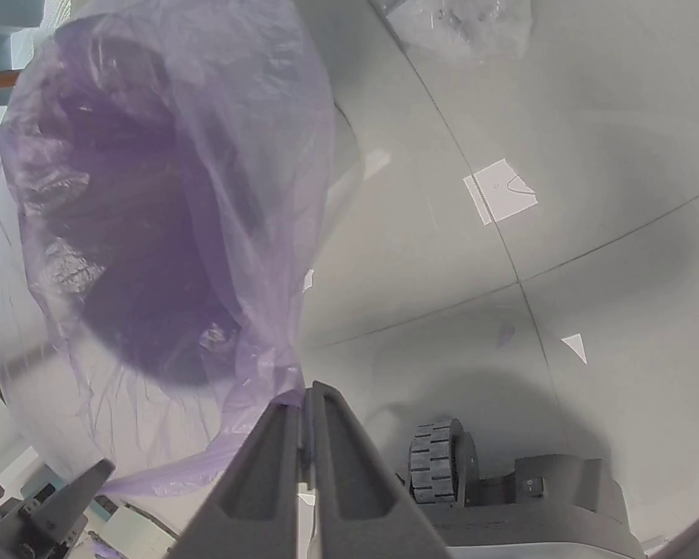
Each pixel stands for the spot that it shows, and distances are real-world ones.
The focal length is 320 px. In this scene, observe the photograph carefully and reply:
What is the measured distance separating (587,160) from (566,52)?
10.4 cm

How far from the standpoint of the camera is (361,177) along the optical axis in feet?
1.097

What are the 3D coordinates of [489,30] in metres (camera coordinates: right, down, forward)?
(0.120, -0.194, 0.201)

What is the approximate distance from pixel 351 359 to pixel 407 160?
28.9 cm

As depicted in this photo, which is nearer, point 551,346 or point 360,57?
point 360,57

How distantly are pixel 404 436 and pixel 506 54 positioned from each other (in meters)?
0.548

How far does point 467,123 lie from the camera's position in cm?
28.2

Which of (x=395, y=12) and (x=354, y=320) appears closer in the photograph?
(x=395, y=12)

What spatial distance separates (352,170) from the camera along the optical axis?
329 millimetres

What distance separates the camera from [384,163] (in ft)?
1.055

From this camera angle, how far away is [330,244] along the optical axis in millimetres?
383

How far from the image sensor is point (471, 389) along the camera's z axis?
1.442ft

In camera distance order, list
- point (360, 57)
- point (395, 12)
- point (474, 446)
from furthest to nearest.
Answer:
point (474, 446)
point (360, 57)
point (395, 12)

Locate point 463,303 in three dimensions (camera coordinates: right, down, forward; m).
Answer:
(0.136, 0.030, 0.377)

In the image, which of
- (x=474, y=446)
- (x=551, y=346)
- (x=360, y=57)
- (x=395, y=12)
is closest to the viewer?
(x=395, y=12)

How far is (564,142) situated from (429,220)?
0.523 feet

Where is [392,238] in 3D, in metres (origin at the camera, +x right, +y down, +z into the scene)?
(0.049, -0.046, 0.361)

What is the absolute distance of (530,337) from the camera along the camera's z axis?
14.81 inches

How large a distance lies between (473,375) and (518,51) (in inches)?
15.04

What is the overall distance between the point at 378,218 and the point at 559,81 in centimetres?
23.3

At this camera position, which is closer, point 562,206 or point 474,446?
point 562,206

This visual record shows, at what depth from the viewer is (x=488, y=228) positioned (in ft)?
1.075

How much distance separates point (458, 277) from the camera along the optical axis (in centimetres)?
36.2
